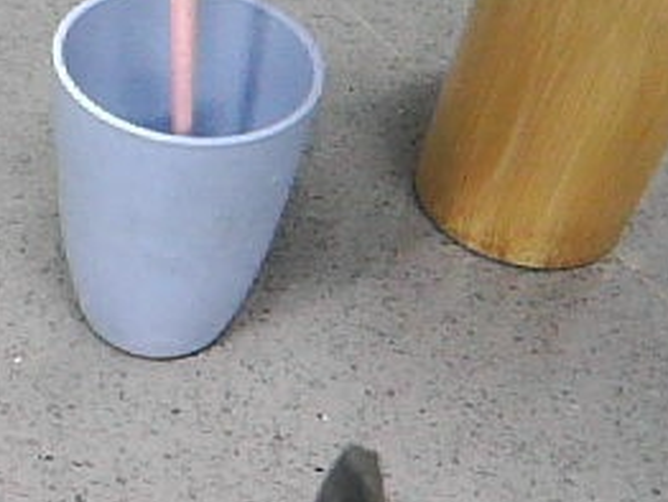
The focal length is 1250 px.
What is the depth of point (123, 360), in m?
0.422
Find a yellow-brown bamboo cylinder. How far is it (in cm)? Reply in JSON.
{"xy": [511, 189], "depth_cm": 44.6}
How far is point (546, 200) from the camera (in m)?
0.444
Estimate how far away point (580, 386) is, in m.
0.431
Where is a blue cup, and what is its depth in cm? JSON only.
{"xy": [169, 215], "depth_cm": 35.7}
